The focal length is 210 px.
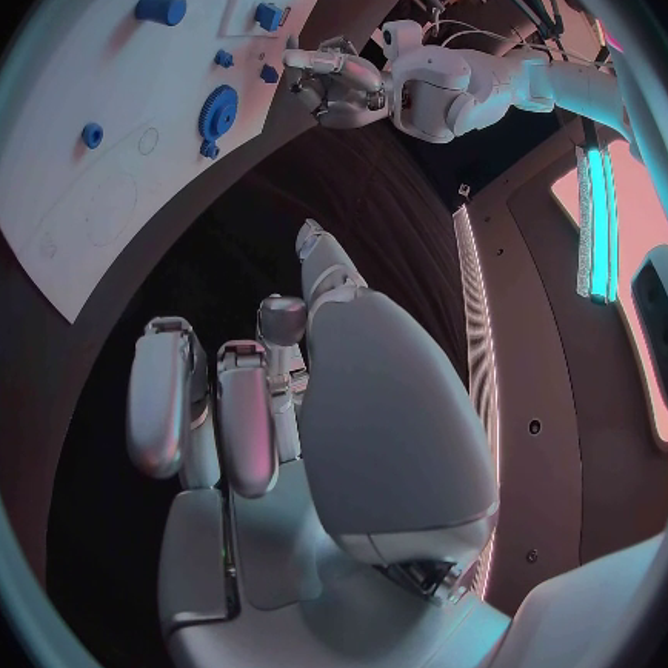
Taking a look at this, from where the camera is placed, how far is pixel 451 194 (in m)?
2.548

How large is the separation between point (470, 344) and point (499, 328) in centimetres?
29.0

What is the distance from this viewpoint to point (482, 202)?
88.07 inches

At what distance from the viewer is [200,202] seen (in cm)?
28.9

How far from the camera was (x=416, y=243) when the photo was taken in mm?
1415

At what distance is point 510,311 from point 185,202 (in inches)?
83.13

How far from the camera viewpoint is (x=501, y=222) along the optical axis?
1825mm

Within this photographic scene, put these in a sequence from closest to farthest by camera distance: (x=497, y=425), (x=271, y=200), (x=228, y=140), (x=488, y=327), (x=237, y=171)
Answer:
1. (x=228, y=140)
2. (x=237, y=171)
3. (x=271, y=200)
4. (x=497, y=425)
5. (x=488, y=327)

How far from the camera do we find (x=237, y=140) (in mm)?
265

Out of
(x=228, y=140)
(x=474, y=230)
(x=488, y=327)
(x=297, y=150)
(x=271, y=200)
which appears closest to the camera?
(x=228, y=140)

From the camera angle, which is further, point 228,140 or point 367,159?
point 367,159

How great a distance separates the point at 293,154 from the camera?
2.716 feet

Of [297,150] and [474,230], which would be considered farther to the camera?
[474,230]

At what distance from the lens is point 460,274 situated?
6.734 feet

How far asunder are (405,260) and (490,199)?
7.101 ft

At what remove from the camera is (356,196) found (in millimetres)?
1066

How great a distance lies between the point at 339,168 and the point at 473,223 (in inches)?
87.07

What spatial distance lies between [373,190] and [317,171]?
467mm

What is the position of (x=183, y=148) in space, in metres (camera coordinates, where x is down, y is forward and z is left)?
(-0.174, 0.167, 0.175)

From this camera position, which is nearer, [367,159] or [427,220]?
[367,159]

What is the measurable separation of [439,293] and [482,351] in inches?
23.28

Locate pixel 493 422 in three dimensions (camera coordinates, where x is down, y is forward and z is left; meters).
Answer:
(0.522, 1.217, -1.175)

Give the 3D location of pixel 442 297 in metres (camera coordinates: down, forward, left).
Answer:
(-0.227, 1.496, -0.851)
